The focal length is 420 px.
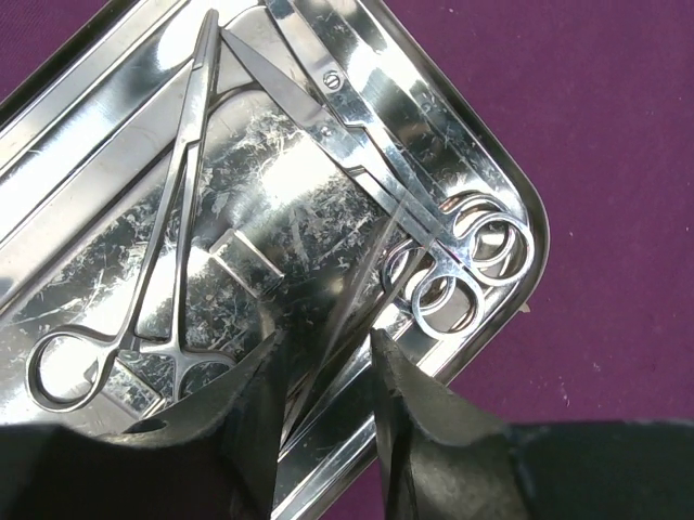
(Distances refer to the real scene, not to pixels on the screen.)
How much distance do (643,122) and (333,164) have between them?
12.9 cm

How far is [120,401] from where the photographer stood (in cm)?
14.6

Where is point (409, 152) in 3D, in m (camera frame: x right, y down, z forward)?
(0.020, -0.041, 0.154)

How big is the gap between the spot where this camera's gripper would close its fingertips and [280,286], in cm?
2.4

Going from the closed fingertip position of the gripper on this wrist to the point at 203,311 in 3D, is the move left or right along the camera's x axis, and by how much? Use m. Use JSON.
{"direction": "left", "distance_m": 0.045}

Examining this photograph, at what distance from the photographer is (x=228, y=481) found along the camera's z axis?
64 millimetres

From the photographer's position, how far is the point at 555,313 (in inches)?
6.80

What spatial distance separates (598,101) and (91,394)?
0.22 m

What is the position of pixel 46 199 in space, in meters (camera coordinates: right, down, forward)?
(-0.099, -0.021, 0.135)

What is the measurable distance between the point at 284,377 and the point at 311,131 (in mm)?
83

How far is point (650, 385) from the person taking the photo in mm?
184

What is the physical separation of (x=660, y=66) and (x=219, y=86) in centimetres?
17.3

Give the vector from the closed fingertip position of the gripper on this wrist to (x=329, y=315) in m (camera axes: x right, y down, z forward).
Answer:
(-0.001, -0.005, 0.007)

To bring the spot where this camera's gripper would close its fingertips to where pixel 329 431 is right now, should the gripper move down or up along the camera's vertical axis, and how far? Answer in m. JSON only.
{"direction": "down", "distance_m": 0.039}

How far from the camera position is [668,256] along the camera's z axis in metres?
0.18

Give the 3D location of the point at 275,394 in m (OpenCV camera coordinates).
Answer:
(-0.021, 0.035, 0.111)

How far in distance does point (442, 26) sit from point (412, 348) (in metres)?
0.12

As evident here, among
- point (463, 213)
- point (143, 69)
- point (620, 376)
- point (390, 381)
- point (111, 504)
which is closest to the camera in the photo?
point (111, 504)

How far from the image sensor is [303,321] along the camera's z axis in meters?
0.15

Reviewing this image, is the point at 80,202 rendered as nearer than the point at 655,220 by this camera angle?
Yes

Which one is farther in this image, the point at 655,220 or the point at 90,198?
the point at 655,220

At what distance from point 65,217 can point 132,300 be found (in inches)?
1.34

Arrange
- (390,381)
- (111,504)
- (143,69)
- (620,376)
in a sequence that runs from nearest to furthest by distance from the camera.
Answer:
1. (111,504)
2. (390,381)
3. (143,69)
4. (620,376)

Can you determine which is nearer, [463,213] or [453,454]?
[453,454]

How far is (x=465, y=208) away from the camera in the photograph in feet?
0.52

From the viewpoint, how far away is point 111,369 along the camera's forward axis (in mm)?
144

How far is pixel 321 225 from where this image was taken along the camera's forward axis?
15.1 centimetres
